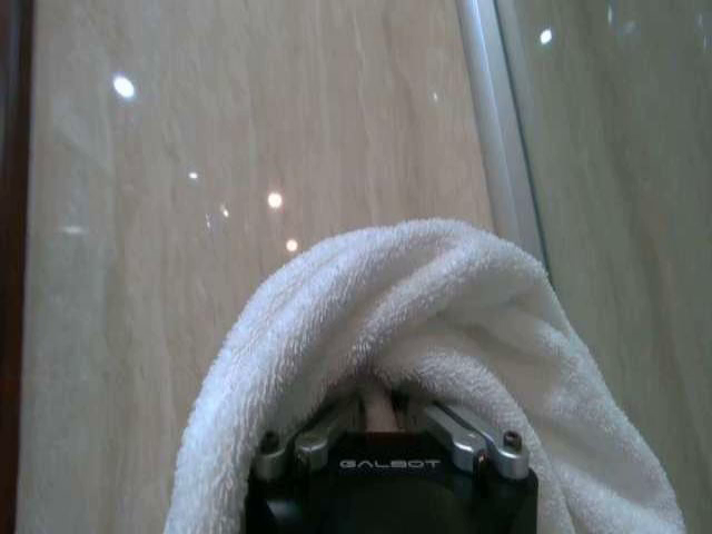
- the towel at [388, 289] / pixel [502, 286] distance (m): 0.052
- farther from viewpoint pixel [230, 83] vs the towel at [388, 289]: pixel [230, 83]
- sensor-to-pixel [32, 283] distance (m): 0.245
- pixel [361, 137] camera depth (m): 0.281
